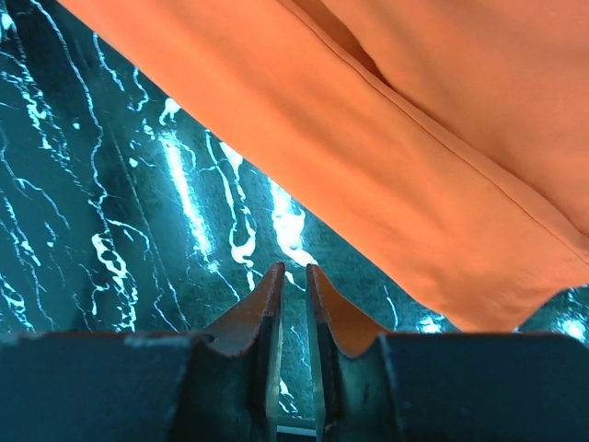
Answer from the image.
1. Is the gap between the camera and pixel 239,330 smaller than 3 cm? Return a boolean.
false
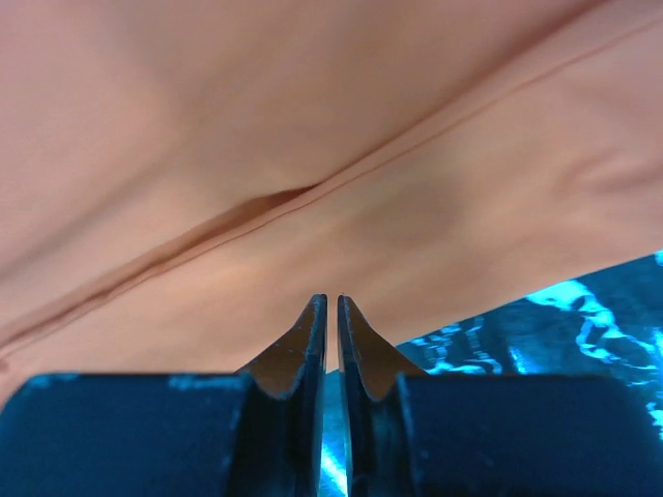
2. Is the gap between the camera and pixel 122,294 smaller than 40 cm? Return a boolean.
true
